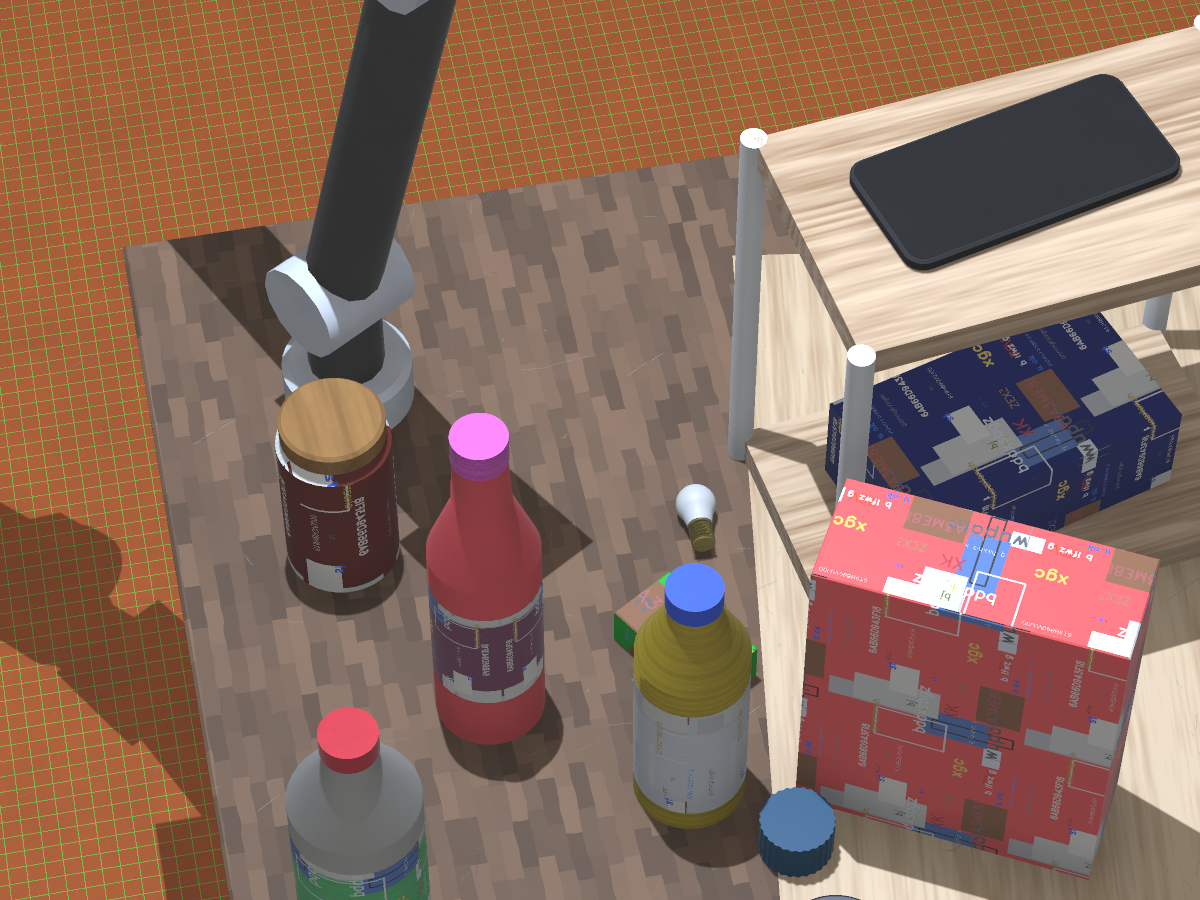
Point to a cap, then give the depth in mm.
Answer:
(796, 832), 1978 mm

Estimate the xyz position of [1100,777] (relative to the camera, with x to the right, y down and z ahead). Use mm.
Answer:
(253, 166, 1913)

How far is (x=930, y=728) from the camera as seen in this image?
1929mm

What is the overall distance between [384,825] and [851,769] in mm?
273

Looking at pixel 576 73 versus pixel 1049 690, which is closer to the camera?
pixel 1049 690

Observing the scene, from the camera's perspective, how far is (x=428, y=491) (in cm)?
215.0

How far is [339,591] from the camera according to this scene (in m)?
2.10

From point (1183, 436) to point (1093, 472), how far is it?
9.3 cm

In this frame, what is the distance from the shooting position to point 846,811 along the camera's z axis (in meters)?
2.01

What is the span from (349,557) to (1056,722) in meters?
0.42

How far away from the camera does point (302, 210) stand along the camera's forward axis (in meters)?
3.19

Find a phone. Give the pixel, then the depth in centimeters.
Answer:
[1013, 171], 193.4 centimeters

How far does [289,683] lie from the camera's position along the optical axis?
206.9 cm

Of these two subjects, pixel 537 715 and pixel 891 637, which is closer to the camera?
pixel 891 637

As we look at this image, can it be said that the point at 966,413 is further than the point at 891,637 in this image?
Yes

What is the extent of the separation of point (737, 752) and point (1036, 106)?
1.214ft

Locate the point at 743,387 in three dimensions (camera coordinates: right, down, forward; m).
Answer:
(0.080, -0.035, 2.110)

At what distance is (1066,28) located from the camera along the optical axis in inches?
130.69

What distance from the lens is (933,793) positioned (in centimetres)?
197.4
